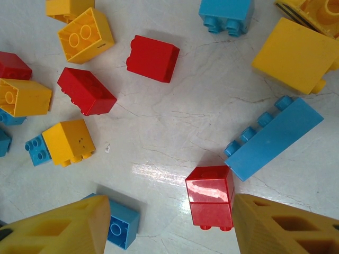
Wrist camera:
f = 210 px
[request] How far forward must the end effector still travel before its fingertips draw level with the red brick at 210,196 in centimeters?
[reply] About 4.9 centimeters.
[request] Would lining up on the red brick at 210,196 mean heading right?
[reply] Yes.
